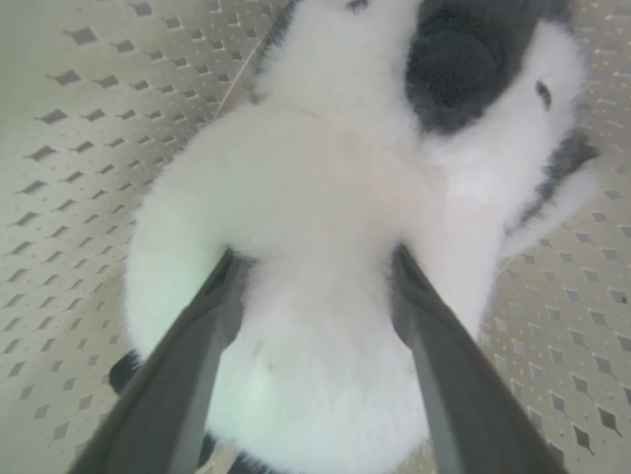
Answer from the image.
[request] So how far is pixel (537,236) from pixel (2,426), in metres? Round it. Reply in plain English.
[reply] The direct distance between pixel (537,236) and pixel (2,426) works out to 0.28 m.
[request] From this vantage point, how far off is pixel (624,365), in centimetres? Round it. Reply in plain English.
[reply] The estimated depth of pixel (624,365) from the camera is 12 cm.
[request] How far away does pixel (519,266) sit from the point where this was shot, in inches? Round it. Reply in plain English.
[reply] Looking through the camera, pixel (519,266) is about 7 in away.
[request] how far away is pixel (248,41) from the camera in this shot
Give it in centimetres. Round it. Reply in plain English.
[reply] Relative to the camera, pixel (248,41) sits at a depth of 16 cm.
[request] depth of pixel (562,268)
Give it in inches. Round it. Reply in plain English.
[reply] Pixel (562,268) sits 6 in from the camera.
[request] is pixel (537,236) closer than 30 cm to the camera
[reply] Yes
